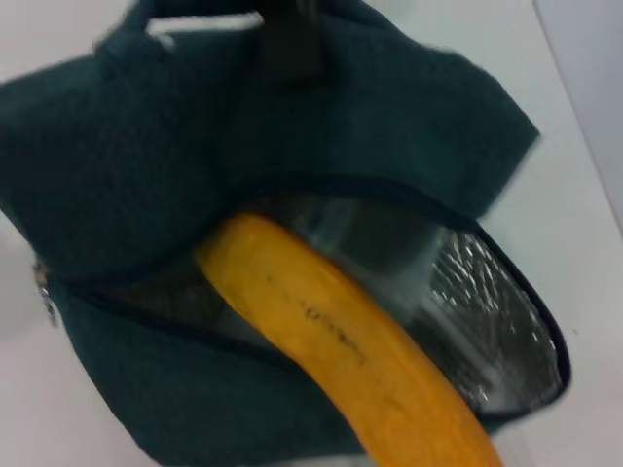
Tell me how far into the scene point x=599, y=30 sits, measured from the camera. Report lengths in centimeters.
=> 45.8
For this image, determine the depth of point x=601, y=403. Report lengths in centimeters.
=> 41.1
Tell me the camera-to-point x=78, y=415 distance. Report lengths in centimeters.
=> 33.0
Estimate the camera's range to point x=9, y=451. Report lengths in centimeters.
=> 31.8
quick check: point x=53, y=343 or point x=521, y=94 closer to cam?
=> point x=53, y=343
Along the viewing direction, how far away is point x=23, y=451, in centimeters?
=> 31.9
